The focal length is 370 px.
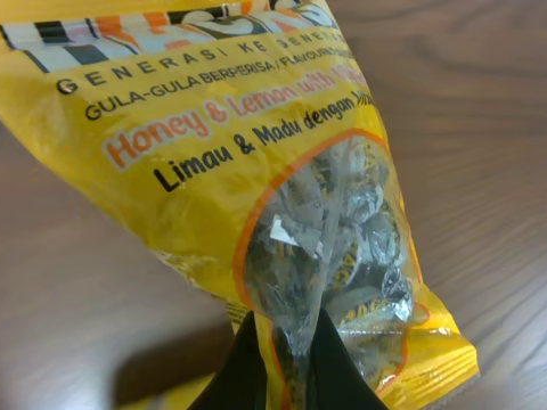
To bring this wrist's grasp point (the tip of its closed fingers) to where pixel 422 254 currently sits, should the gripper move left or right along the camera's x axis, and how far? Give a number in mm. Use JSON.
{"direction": "right", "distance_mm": 113}

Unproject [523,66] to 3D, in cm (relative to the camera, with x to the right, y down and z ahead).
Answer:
(22.3, -12.3, 32.1)

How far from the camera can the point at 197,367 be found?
23.1 cm

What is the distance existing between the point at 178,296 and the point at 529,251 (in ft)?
0.96

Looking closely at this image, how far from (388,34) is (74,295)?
0.931ft

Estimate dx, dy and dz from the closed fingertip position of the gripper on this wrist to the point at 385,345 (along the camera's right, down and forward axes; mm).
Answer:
(33, 9, 17)

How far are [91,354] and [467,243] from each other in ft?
0.92

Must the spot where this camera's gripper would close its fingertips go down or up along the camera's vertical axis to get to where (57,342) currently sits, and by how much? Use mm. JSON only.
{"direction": "down", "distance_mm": 44}

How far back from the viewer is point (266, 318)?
0.07 meters

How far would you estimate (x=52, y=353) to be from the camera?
0.21 metres

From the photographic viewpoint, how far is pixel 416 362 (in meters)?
0.12

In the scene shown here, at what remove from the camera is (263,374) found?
0.06 meters

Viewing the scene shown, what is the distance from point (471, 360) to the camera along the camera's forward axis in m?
0.13

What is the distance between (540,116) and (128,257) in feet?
1.18

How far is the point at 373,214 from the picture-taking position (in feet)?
0.35

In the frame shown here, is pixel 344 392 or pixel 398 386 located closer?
pixel 344 392

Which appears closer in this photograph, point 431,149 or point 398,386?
point 398,386

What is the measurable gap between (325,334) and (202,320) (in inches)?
7.05

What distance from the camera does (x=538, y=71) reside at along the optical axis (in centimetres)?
32.6

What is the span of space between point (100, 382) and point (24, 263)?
0.265ft

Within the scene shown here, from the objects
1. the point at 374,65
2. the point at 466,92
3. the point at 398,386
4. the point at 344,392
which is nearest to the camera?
the point at 344,392

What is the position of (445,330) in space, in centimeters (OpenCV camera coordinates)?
(6.0, 4.4, 12.7)

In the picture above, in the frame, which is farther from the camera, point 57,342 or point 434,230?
point 434,230

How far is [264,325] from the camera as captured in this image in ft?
0.24

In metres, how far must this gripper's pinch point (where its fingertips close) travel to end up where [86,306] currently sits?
0.17

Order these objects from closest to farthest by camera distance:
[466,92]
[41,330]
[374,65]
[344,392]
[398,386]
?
[344,392] → [398,386] → [41,330] → [374,65] → [466,92]

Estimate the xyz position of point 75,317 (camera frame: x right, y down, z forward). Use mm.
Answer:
(-114, 65, 214)
